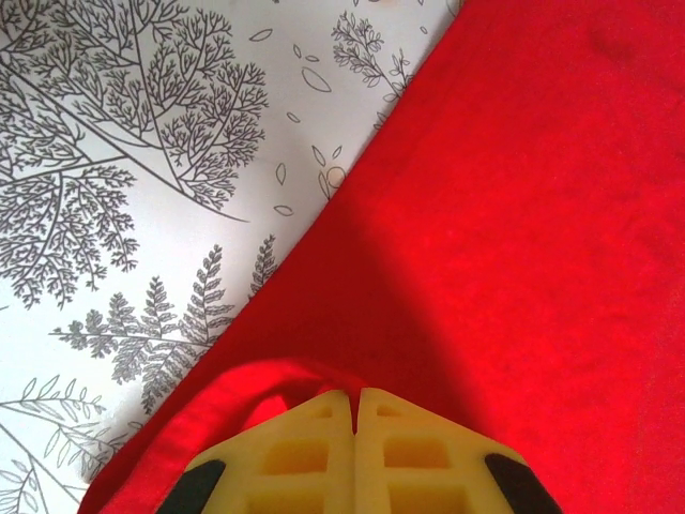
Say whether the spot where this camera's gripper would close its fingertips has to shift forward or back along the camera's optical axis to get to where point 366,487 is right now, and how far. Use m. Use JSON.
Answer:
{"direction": "back", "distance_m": 0.037}

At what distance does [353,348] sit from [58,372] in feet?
0.324

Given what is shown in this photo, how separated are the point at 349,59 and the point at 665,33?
6.07 inches

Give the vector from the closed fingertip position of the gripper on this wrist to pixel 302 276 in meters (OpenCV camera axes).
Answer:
(-0.017, -0.028, 0.056)

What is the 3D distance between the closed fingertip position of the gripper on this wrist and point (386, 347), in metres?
0.079

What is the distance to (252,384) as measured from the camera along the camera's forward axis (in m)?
0.147

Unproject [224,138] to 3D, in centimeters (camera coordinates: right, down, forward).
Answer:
(-3.8, -3.7, 13.0)

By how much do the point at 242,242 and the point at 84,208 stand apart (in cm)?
4.7

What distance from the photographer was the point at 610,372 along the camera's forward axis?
9.13 inches

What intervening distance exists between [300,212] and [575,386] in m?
0.181

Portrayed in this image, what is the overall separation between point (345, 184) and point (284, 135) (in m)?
0.027

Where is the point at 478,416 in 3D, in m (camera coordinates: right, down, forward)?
(0.064, 0.077, 0.201)

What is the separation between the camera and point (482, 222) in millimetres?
174

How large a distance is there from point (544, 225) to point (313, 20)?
0.426 feet

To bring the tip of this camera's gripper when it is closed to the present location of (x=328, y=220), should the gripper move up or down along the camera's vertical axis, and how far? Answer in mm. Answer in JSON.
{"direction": "up", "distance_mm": 48}

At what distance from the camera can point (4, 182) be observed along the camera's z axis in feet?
0.365

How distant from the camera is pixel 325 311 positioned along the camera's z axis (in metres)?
0.156

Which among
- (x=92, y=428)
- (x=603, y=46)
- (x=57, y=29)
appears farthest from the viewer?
(x=603, y=46)

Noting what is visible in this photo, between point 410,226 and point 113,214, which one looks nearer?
point 113,214

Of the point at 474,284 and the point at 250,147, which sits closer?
the point at 250,147

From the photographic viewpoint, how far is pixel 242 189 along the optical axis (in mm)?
135

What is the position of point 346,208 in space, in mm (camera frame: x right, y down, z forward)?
(0, -18, 150)

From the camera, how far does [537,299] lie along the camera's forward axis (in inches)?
7.76

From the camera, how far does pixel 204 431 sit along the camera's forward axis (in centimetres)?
14.0

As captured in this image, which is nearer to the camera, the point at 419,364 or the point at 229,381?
the point at 229,381

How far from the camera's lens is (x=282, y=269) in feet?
0.480

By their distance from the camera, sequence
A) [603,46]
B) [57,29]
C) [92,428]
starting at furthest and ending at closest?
[603,46] → [92,428] → [57,29]
